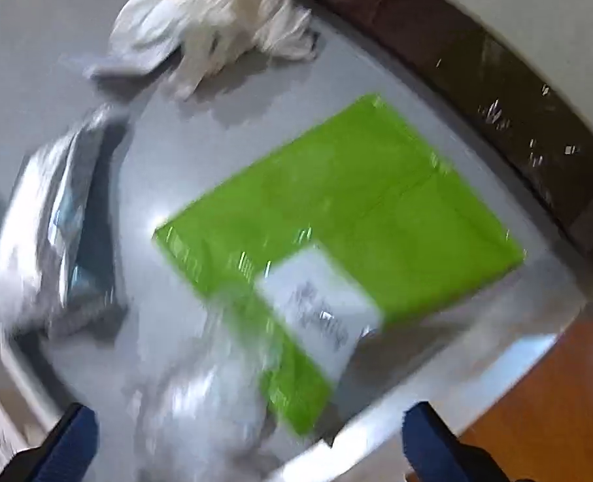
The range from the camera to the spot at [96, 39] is 208mm.
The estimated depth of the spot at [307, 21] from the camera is 171mm.
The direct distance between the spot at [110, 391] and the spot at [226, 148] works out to 114mm.
